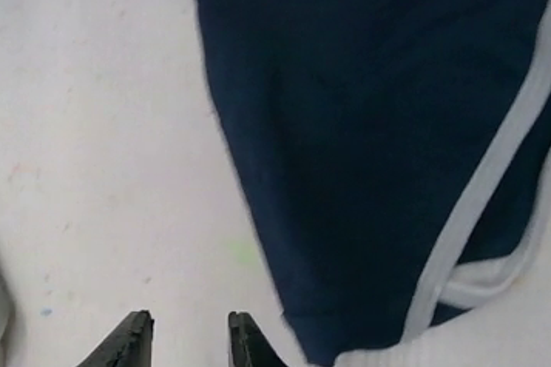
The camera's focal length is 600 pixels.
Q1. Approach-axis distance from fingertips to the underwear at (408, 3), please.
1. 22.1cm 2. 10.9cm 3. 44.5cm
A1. 2. 10.9cm

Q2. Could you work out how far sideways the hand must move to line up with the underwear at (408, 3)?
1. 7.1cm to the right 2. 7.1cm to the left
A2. 1. 7.1cm to the right

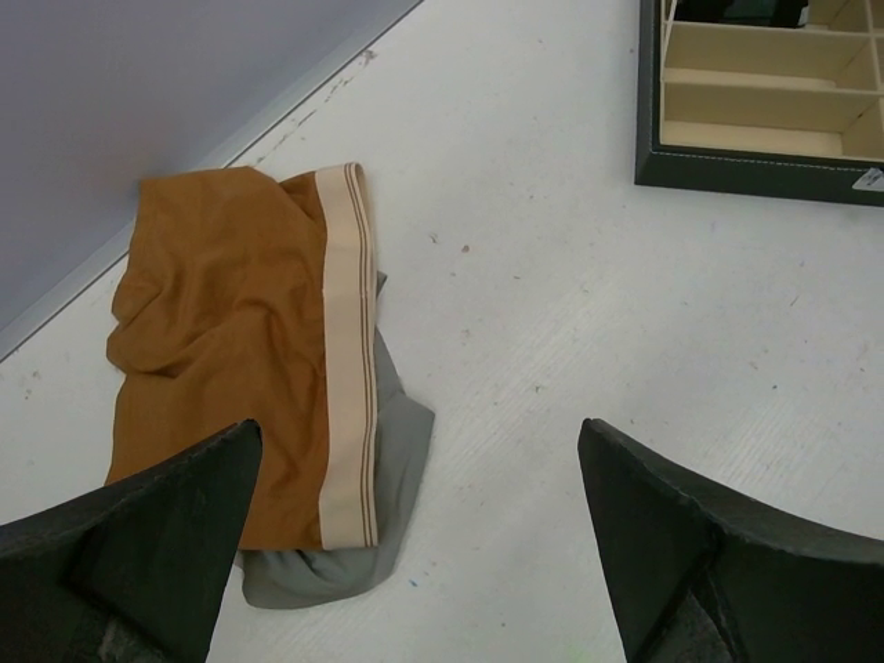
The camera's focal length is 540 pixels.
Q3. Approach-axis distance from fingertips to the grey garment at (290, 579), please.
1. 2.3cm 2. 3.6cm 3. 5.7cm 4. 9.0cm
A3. 2. 3.6cm

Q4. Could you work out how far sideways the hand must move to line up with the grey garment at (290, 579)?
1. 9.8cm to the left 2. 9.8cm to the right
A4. 1. 9.8cm to the left

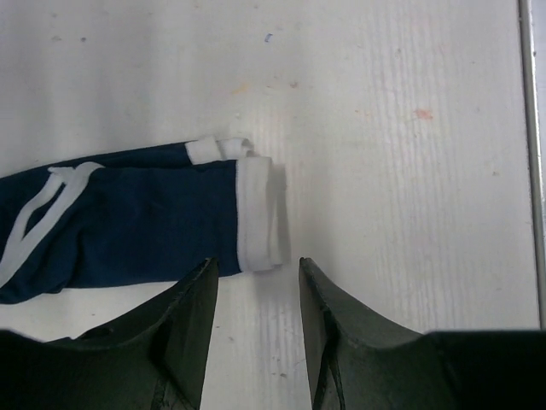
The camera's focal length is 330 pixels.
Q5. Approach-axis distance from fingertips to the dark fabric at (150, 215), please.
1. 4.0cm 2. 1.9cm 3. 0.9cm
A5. 1. 4.0cm

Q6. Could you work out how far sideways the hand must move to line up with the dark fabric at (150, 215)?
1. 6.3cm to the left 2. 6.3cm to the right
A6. 1. 6.3cm to the left

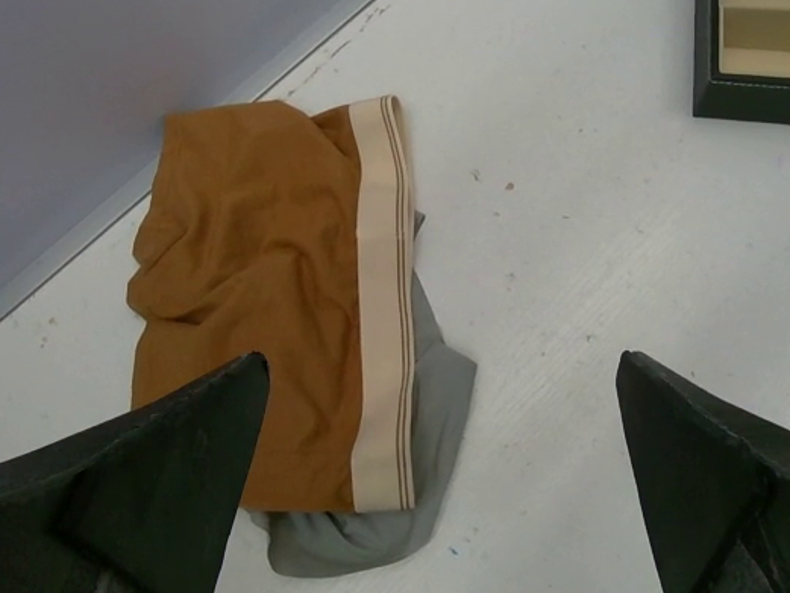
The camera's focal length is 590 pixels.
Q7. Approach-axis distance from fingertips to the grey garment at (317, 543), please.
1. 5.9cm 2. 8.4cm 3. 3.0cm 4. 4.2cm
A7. 3. 3.0cm

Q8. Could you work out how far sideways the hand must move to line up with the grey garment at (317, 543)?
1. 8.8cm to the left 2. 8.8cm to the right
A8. 1. 8.8cm to the left

